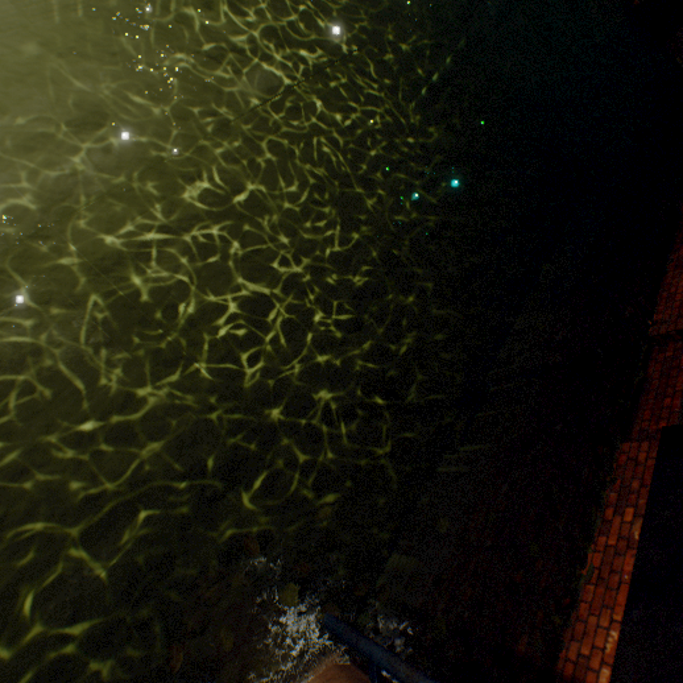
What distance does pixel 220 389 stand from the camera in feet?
23.3

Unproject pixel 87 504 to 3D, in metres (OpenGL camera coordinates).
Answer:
(-3.61, -2.29, -5.99)

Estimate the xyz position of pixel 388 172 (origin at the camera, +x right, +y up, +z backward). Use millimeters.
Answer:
(1177, 4389, -10665)

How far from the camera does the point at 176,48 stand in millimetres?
7996

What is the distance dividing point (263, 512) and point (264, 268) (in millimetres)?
4425

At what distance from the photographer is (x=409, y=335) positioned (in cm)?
898

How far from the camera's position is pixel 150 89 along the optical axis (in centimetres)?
766

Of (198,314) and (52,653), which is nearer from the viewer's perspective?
(52,653)

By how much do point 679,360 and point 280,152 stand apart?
797cm

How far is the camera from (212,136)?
837cm

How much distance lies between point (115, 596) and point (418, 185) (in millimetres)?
10511

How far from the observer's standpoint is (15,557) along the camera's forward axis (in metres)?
5.49

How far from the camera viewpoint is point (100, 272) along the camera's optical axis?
670 centimetres

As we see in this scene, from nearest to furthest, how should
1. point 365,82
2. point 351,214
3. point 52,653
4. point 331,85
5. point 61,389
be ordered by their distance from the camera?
1. point 52,653
2. point 61,389
3. point 351,214
4. point 331,85
5. point 365,82

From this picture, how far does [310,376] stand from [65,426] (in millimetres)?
3947

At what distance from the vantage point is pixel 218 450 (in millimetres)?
6860

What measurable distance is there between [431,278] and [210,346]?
532cm

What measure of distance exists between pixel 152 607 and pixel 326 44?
12436 mm

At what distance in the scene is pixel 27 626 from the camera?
17.5 ft

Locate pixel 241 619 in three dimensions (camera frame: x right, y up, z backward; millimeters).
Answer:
(-975, -2660, -4200)

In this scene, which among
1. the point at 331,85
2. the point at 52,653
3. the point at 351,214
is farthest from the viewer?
the point at 331,85

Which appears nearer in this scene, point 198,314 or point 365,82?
point 198,314
